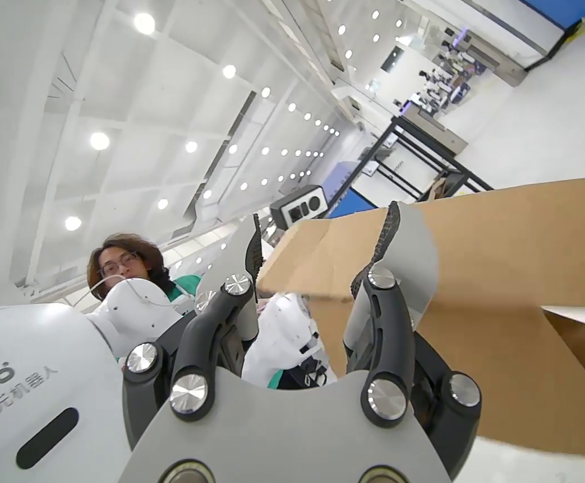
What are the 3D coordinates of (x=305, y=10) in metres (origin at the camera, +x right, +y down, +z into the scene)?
(0.197, -4.127, 4.431)

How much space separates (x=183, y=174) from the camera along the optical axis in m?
4.68

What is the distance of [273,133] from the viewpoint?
5725 mm

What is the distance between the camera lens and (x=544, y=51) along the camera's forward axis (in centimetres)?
261.3

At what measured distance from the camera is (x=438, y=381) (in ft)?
0.24

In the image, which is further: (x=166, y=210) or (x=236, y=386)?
(x=166, y=210)

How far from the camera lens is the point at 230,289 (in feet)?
0.29

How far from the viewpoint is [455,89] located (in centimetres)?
442.5

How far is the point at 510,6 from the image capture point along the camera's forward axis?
263.0cm

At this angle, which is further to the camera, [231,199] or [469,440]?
[231,199]

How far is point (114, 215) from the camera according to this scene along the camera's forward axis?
4.10m

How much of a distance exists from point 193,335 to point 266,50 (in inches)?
216.96

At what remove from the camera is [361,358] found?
0.08m

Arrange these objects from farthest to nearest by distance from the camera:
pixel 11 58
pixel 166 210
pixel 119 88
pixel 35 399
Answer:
pixel 166 210, pixel 119 88, pixel 11 58, pixel 35 399

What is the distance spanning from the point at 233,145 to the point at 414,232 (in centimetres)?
549.2

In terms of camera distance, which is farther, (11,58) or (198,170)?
(198,170)

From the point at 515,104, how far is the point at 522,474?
12.778 feet

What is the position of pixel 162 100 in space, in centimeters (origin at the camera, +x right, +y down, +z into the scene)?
(-184.3, -191.9, 358.3)

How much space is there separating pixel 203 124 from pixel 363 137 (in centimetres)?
354.5

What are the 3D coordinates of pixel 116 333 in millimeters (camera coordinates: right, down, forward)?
(-296, 155, 460)

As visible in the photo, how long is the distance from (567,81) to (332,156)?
179.00 inches

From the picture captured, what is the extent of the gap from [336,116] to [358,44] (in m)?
1.60

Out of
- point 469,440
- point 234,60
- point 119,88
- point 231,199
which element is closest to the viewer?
point 469,440
